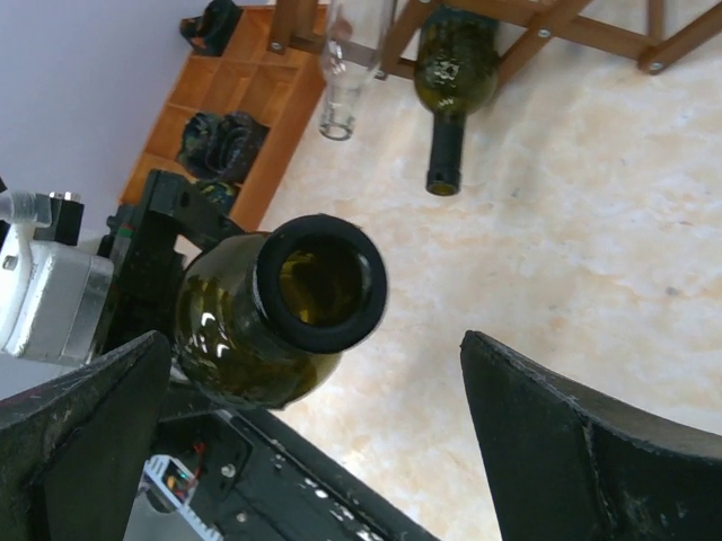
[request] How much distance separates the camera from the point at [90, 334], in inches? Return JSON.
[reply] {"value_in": 7.1}
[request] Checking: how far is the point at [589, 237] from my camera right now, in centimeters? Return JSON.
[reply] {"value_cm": 43.1}
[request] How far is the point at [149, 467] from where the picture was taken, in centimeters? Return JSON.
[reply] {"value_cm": 59.5}
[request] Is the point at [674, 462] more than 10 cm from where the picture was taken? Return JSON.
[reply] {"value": false}
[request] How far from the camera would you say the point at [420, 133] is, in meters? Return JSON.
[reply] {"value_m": 0.547}
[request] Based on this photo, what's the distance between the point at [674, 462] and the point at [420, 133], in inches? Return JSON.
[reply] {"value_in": 20.3}
